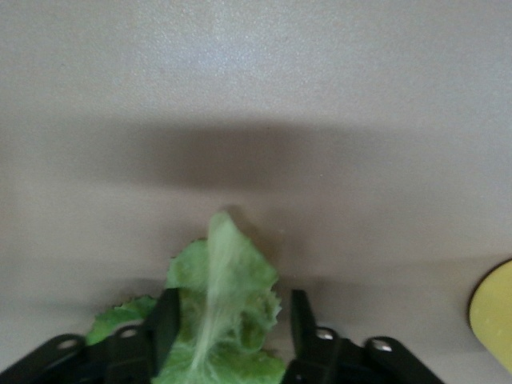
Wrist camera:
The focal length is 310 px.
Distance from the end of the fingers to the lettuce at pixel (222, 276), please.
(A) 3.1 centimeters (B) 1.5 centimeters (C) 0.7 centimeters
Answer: A
